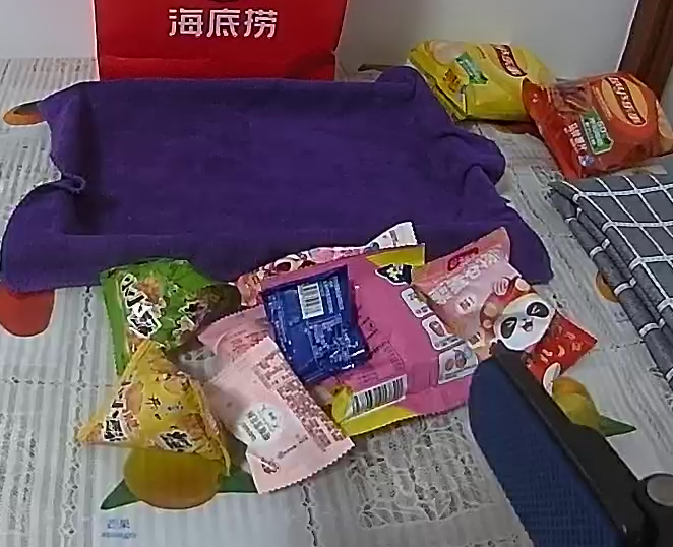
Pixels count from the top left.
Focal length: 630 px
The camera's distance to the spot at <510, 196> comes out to 22 inches.
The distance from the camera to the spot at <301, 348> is 14 inches.
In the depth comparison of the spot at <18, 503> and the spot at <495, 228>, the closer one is the spot at <18, 503>.
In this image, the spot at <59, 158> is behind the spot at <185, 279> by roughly 3 inches.
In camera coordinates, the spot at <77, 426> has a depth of 13 inches.
